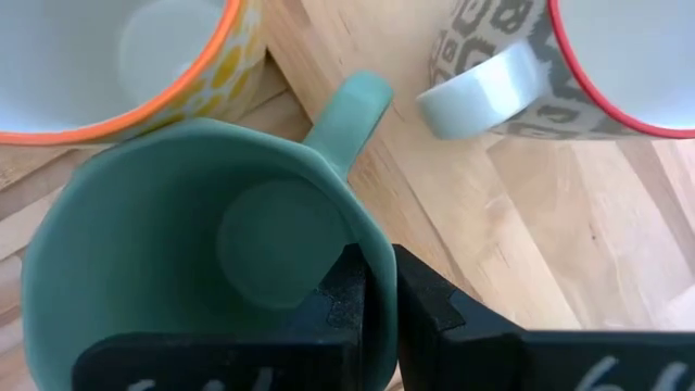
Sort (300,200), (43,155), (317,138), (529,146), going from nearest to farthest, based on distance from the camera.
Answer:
(317,138)
(300,200)
(43,155)
(529,146)

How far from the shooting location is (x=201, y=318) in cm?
12.5

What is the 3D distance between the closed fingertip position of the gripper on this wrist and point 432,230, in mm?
96

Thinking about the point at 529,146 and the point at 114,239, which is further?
the point at 529,146

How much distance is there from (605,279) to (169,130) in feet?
0.824

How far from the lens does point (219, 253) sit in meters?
0.147

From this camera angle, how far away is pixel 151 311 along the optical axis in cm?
10.9

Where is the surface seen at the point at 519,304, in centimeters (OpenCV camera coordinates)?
(10.4, 6.4, 21.0)

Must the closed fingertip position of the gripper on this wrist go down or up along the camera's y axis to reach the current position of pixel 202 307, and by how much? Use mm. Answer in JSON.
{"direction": "down", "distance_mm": 22}

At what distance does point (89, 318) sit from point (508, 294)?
0.666 feet

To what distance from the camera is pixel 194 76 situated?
7.1 cm

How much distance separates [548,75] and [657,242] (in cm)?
19.8

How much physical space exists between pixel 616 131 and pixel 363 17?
13.0 centimetres

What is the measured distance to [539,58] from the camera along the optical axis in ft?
0.304

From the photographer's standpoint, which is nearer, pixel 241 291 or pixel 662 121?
pixel 662 121

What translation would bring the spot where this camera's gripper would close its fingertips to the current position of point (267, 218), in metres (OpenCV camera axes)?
(-0.042, -0.010, 0.036)

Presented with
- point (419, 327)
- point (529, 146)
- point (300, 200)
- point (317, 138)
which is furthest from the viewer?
point (529, 146)

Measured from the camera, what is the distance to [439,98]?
99mm

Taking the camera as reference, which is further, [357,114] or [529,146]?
[529,146]

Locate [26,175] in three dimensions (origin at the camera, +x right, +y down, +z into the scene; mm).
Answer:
(-150, -10, 165)

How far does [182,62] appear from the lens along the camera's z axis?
0.161 meters

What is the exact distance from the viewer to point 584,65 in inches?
3.45

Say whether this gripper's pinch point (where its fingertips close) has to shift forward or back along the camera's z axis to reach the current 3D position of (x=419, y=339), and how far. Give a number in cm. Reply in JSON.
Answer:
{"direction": "back", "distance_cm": 3.6}

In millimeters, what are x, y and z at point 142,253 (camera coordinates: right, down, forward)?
(-63, 17, 109)

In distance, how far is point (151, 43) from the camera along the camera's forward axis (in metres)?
0.159

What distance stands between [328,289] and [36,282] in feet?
0.203

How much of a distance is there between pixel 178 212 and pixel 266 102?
7.9 cm
